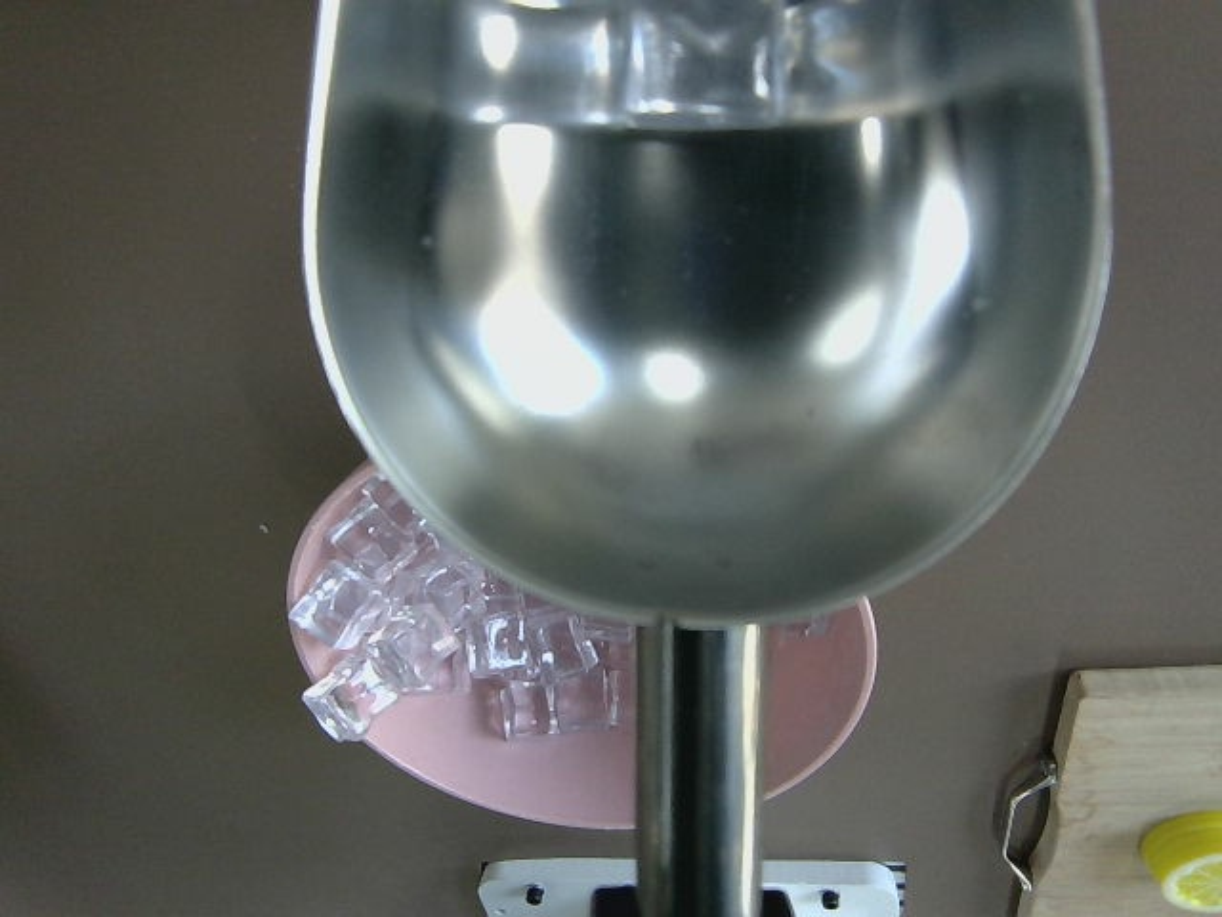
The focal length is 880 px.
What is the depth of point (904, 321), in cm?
10.8
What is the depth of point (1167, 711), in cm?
40.0
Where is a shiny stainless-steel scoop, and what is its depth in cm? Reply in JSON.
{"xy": [707, 297], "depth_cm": 11.1}
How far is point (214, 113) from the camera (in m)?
0.299
